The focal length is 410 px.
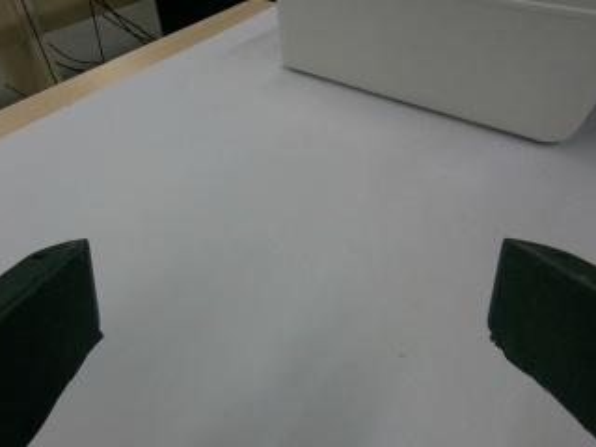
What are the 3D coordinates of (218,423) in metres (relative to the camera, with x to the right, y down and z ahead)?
(-0.035, 0.087, 0.173)

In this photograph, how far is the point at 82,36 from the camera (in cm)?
159.3

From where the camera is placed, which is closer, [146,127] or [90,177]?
[90,177]

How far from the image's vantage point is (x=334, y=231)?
0.26m

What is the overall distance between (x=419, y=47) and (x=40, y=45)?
154.9cm

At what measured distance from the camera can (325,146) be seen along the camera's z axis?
1.060ft

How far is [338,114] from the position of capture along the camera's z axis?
0.36 meters

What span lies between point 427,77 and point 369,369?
9.65 inches

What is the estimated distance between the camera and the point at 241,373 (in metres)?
0.19

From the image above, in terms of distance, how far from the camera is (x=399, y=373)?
0.19 metres

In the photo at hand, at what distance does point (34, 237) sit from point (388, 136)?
0.27m

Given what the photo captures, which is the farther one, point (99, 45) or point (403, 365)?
point (99, 45)

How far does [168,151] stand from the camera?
0.31 meters

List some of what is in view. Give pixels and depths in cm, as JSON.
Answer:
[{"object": "bin", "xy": [464, 56], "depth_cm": 31.3}]

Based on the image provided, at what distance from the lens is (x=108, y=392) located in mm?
179

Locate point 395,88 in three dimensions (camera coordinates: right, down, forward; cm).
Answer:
(8.4, -11.7, 35.8)

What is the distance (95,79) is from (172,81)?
110 millimetres

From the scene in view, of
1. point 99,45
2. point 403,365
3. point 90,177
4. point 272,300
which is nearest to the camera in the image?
point 403,365
